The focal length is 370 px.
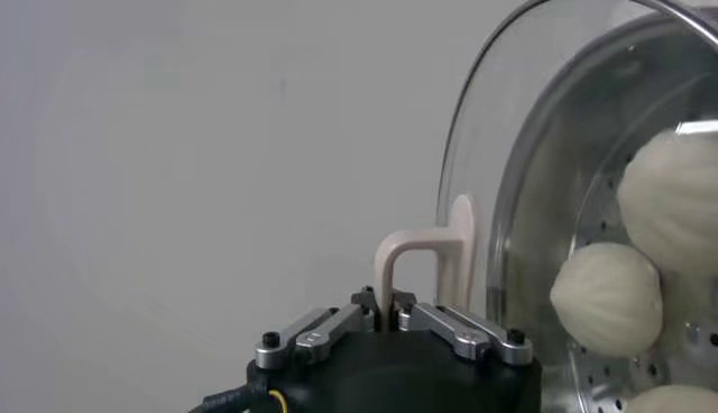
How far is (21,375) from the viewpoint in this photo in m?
0.542

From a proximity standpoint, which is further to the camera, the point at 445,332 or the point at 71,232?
the point at 71,232

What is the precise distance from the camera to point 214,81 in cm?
49.2

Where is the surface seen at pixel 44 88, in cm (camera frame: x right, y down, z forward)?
(-44.3, -16.9, 50.8)

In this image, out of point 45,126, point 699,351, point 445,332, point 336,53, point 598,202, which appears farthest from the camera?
point 45,126

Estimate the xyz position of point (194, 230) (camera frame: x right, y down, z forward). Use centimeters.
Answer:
(-23.3, 2.9, 51.0)

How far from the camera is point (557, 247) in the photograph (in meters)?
0.317

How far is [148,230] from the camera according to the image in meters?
0.515

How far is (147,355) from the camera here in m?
0.529

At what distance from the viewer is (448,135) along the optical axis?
479 mm

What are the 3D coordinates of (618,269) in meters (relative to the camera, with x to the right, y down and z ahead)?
(0.166, 0.039, 0.237)

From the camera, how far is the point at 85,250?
522mm

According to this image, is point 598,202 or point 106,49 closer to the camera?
point 598,202

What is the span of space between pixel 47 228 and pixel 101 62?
24.7 cm

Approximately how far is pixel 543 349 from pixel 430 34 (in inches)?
15.20

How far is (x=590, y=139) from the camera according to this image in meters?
0.286

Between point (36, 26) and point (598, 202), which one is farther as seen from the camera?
point (36, 26)

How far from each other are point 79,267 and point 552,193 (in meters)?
0.615

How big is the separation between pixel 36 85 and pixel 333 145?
0.426m

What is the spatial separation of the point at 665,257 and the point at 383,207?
33.6 cm

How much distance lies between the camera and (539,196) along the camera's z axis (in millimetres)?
313

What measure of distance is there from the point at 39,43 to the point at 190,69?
0.216 meters

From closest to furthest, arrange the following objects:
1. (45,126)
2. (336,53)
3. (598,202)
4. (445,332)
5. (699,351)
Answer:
(445,332)
(699,351)
(598,202)
(336,53)
(45,126)
